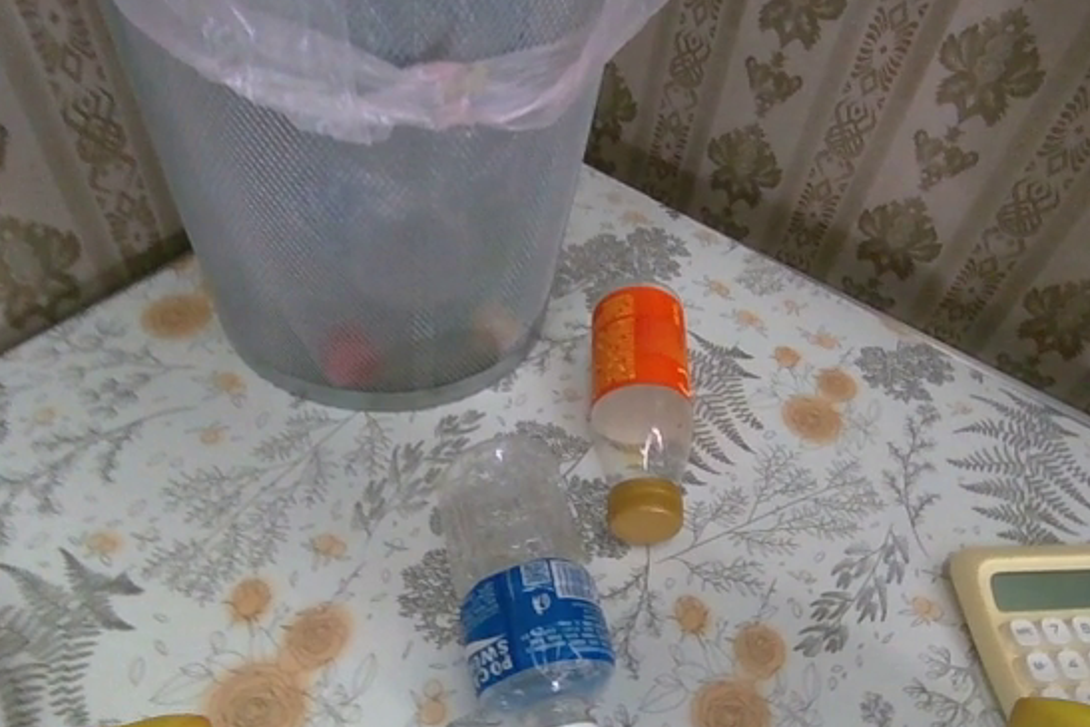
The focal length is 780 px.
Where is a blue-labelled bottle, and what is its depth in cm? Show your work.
Position in the image: (533, 622)
Endpoints: (464, 635), (596, 597)
Span in pixels = √((596 − 464)² + (635 − 597)²) = 137 px
True span ≈ 6.1 cm
Distance = focal length × true span / span in pixels = 780 × 6.1 / 137 = 34.7 cm
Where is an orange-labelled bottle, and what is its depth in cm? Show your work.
Position in the image: (644, 411)
Endpoints: (590, 415), (692, 415)
Span in pixels = 692 − 590 = 102 px
True span ≈ 5.7 cm
Distance = focal length × true span / span in pixels = 780 × 5.7 / 102 = 43.6 cm
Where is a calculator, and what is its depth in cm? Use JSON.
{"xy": [1083, 622], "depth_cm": 40.9}
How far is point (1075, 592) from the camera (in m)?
0.422
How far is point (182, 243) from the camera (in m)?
0.541
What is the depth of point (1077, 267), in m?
0.561
